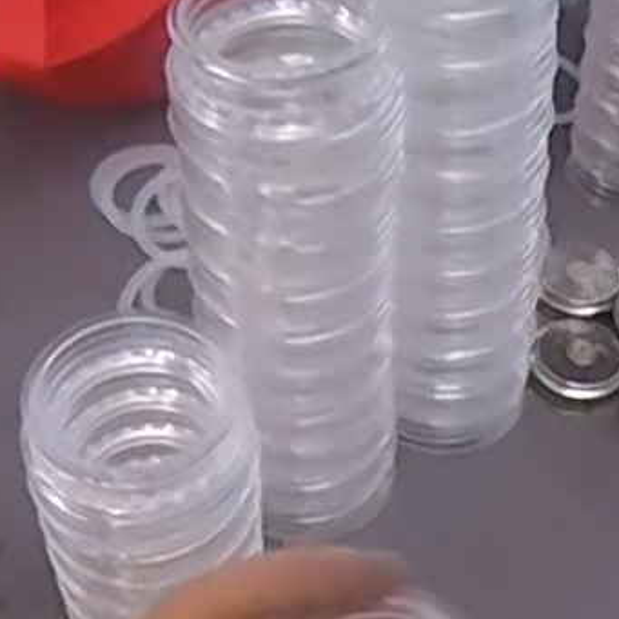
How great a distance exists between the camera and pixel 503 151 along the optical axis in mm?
394

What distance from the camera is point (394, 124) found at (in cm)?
33.5

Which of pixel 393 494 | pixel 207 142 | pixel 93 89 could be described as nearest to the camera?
pixel 207 142

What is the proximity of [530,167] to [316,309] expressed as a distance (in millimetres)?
93

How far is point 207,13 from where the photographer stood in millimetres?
338

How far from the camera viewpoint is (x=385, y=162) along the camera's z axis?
34.0cm

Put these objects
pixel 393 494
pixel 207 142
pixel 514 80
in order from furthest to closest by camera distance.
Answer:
1. pixel 393 494
2. pixel 514 80
3. pixel 207 142

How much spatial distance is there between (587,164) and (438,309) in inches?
8.08

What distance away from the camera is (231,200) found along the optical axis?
0.351 m

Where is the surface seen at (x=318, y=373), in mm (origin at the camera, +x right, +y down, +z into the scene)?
(3, 21, 392)

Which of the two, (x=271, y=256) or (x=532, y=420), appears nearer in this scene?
(x=271, y=256)

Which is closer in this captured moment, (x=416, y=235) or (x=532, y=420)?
(x=416, y=235)

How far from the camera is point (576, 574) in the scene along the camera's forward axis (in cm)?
43.8

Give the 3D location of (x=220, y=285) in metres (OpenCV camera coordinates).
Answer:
(-0.029, -0.007, 0.383)

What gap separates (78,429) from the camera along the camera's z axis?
362 mm

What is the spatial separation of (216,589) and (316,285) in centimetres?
14.7

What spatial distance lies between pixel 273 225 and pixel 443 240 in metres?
0.085

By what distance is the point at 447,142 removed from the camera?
1.287 ft

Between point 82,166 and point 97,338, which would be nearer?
point 97,338

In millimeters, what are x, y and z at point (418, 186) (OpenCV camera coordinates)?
(37, -41, 400)

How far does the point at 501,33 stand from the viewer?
371mm

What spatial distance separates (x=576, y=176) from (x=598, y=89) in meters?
0.051

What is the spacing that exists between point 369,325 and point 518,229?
6.8cm
